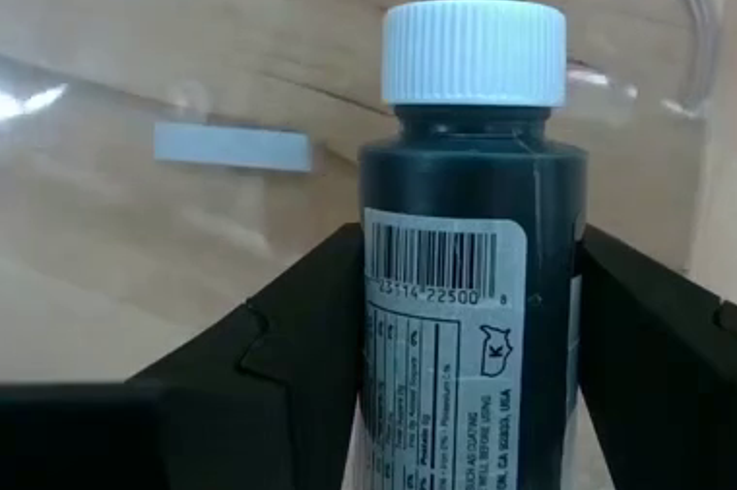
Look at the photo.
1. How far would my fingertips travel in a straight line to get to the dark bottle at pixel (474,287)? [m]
around 0.020 m
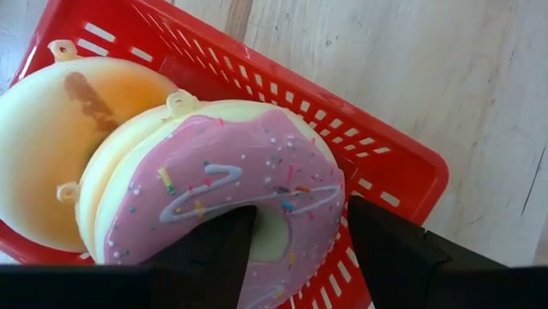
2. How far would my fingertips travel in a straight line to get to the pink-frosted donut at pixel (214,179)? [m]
around 0.046 m
